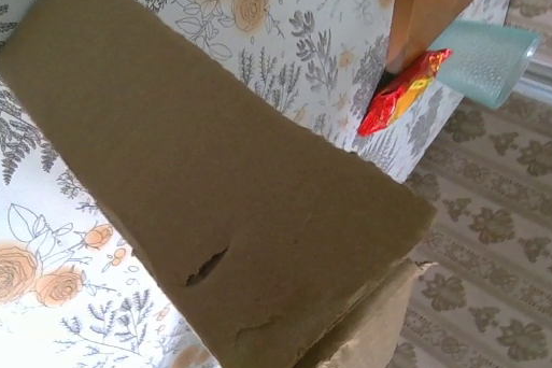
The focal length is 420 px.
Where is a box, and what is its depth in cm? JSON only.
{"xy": [424, 12], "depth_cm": 37.9}
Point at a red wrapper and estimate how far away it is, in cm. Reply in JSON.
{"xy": [405, 88], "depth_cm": 41.6}
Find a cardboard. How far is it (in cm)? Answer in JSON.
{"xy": [267, 228], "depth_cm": 9.3}
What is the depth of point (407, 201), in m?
0.09
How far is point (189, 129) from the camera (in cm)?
10.8
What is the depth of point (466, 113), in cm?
76.9
